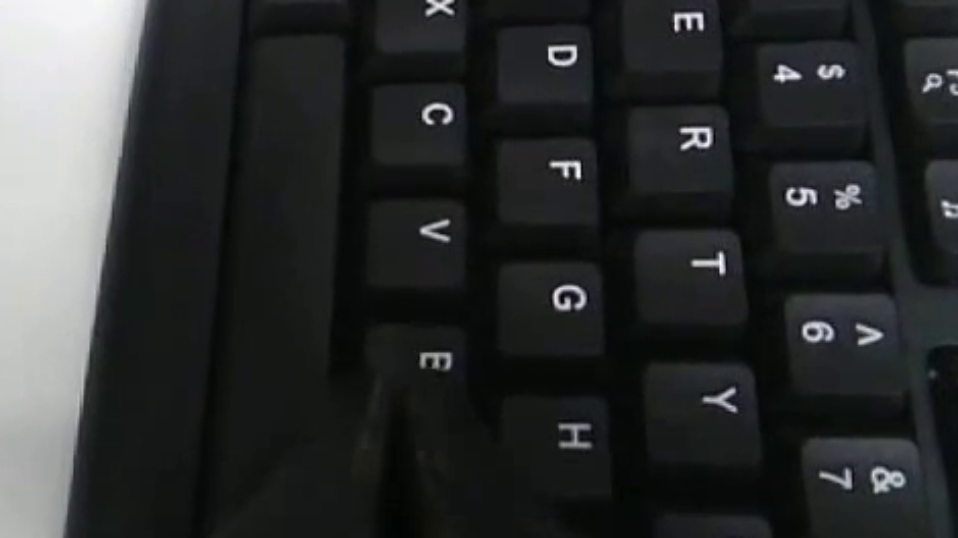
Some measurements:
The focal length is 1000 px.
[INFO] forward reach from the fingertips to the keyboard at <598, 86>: 5 cm.
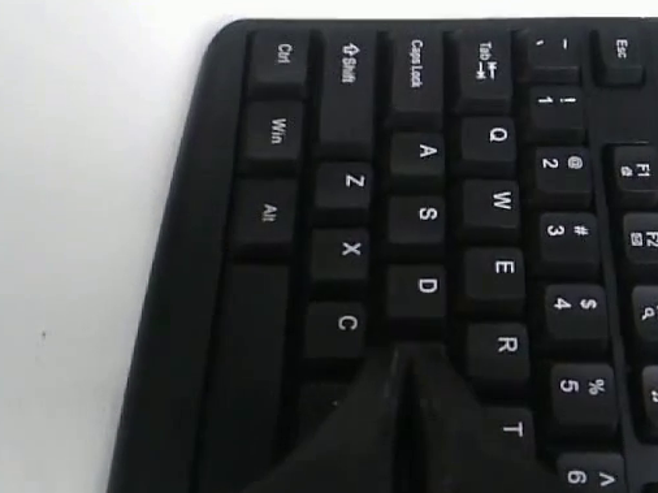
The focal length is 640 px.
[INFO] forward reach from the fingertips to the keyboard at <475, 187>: 6 cm.
